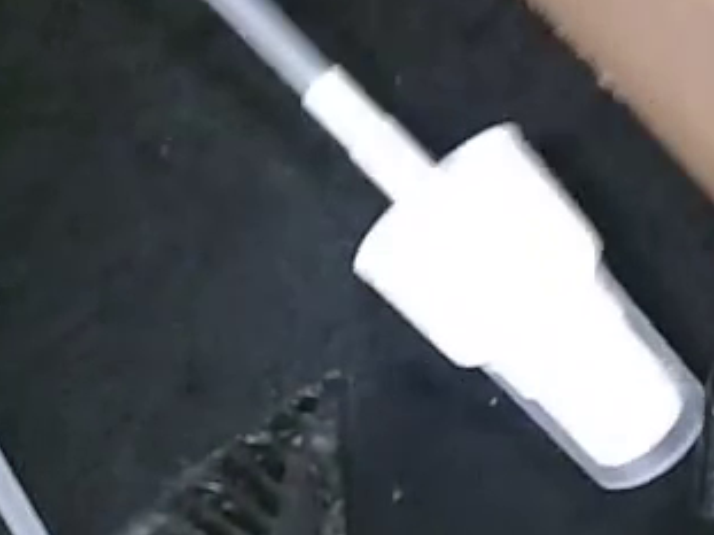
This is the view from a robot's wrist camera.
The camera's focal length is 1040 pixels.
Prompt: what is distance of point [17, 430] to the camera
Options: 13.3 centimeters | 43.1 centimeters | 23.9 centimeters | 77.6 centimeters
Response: 13.3 centimeters

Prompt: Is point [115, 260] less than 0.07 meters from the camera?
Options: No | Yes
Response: No

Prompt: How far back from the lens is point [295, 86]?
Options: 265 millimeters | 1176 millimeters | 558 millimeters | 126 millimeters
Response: 126 millimeters

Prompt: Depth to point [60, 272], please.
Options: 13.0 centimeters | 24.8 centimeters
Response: 13.0 centimeters

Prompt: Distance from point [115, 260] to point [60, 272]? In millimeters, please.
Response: 7 millimeters.

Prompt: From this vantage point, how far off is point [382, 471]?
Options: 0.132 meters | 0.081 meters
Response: 0.132 meters

